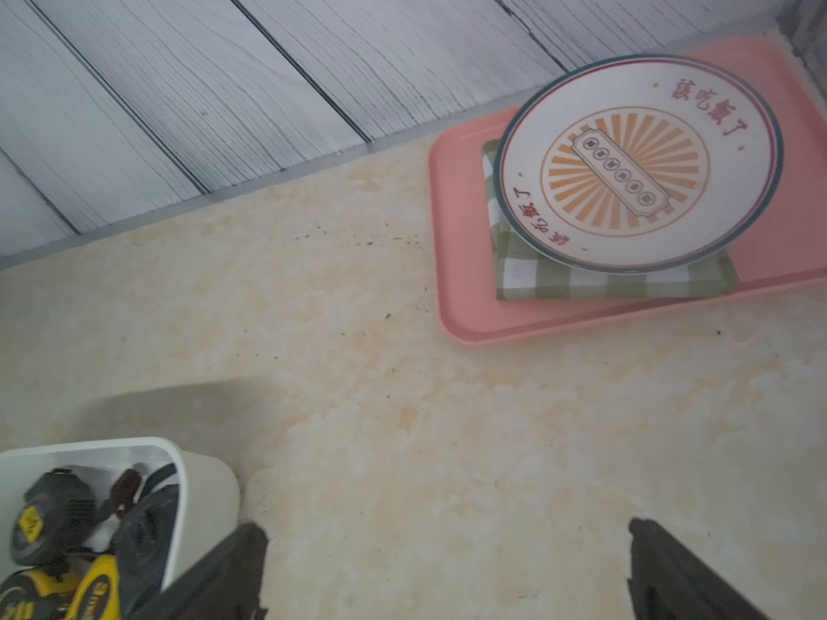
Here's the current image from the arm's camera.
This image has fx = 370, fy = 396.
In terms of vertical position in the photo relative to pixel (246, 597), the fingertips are further up.
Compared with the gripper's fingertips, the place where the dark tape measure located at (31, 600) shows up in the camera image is lower.
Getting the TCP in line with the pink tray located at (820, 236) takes 25 centimetres right and 2 centimetres up.
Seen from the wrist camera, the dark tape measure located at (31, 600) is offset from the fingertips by 34 centimetres left.
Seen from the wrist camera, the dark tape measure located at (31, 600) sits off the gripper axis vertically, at 24 centimetres down.
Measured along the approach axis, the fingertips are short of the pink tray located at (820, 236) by 19 centimetres.
